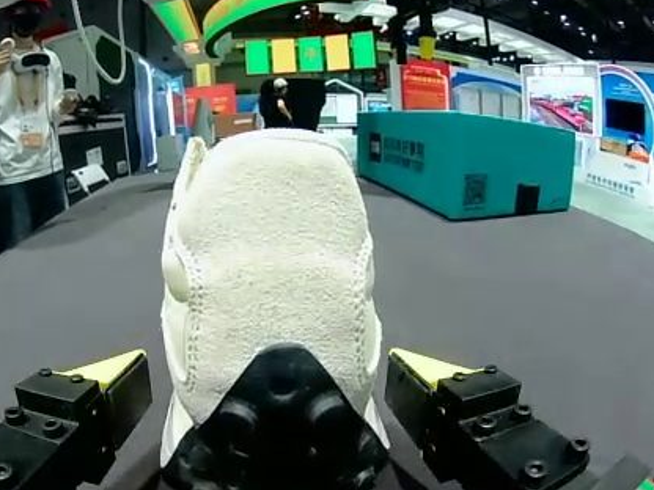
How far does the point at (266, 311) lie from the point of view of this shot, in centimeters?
7.0cm
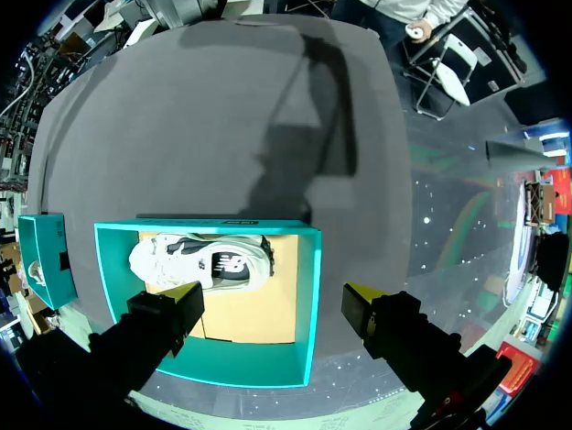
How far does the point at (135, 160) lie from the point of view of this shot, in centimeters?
34.0cm
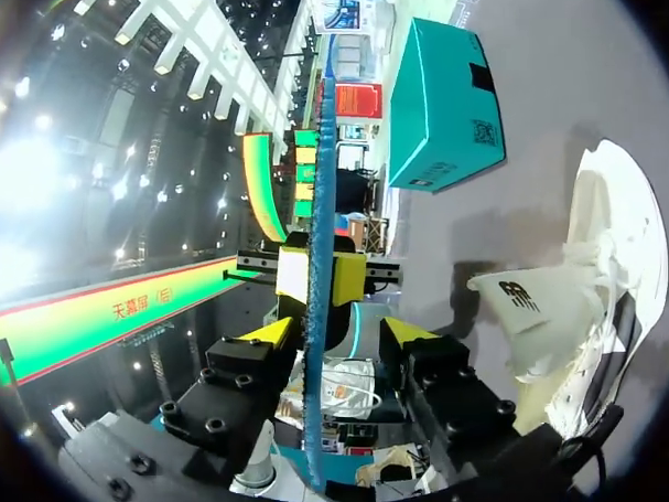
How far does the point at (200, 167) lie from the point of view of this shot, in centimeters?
548.6cm
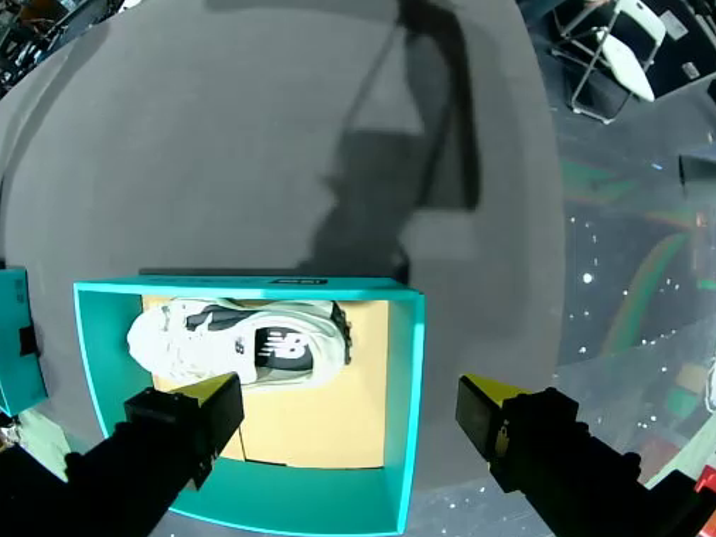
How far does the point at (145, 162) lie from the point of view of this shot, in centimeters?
35.4cm
